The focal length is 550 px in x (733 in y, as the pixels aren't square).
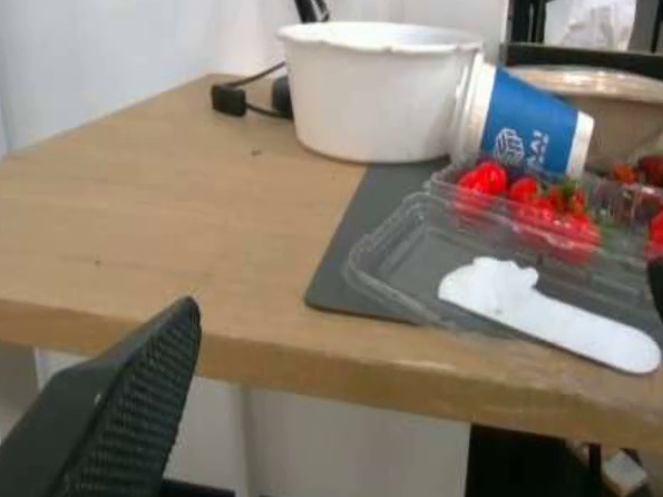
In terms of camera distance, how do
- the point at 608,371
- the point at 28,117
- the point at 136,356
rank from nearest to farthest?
the point at 136,356 < the point at 608,371 < the point at 28,117

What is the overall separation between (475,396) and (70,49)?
0.96m

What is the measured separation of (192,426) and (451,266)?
95.2 cm

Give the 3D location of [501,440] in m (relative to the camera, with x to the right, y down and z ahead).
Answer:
(0.413, 0.348, 1.265)

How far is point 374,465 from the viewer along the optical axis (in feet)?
3.60

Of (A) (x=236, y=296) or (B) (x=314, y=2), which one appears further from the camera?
(B) (x=314, y=2)

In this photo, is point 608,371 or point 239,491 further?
point 239,491

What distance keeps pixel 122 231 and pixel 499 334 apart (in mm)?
266

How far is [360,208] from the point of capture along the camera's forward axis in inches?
17.30

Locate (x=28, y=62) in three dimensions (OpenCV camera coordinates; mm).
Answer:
(-544, -251, 1017)

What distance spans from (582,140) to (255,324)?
1.067 ft

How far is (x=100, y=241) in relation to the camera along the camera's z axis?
0.38 metres

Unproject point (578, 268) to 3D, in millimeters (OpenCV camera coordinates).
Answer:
(161, 10, 338)

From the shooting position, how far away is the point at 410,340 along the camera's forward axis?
0.29m

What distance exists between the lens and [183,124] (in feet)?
2.14

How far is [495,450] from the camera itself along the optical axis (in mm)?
1239

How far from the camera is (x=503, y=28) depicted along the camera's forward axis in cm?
78.3

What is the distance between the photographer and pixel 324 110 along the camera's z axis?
20.97 inches

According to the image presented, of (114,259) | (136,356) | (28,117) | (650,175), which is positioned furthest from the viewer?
(28,117)

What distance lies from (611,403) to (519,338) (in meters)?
0.05

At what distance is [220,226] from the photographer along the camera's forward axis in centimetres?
40.8

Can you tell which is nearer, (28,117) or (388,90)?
(388,90)

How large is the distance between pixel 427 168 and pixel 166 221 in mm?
248
